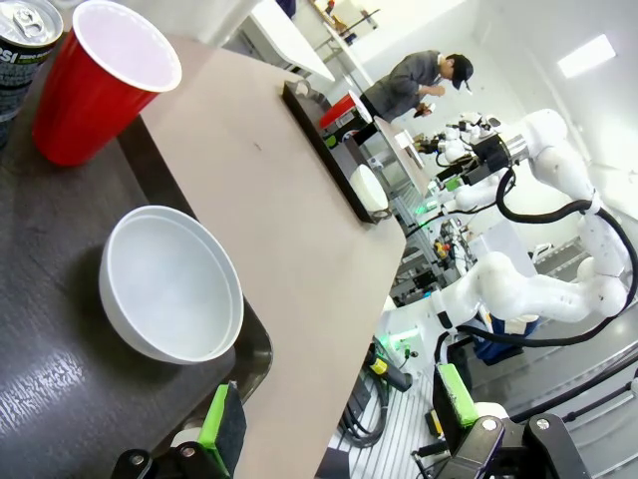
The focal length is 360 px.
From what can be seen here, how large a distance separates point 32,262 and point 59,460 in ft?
0.405

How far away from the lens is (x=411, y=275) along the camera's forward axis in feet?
9.170

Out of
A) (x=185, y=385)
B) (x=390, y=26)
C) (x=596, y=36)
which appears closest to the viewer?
(x=185, y=385)

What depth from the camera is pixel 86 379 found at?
18.0 cm

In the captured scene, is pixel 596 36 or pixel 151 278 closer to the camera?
pixel 151 278

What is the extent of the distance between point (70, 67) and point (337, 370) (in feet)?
1.353

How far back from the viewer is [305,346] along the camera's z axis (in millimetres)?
400

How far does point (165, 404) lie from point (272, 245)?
0.844 feet

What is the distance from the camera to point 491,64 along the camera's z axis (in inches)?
142.72

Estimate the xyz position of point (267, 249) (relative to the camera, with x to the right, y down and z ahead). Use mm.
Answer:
(-61, 6, 432)

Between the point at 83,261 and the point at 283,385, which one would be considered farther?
the point at 283,385

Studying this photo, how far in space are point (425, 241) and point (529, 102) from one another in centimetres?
273.8

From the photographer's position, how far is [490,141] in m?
0.725

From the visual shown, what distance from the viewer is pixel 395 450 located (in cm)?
71.5

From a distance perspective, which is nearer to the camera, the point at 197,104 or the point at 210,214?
the point at 210,214

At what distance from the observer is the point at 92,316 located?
0.674 feet

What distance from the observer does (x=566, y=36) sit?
8.875ft

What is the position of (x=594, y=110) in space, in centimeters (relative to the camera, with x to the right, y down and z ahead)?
(308.2, -150.4, 299.0)

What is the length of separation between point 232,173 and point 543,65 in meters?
4.280

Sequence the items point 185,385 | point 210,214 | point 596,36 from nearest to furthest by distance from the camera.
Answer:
point 185,385, point 210,214, point 596,36

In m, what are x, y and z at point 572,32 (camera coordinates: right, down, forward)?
(2.650, -2.215, 2.611)

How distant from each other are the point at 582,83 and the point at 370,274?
4.012 metres

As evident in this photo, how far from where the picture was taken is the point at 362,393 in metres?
0.707
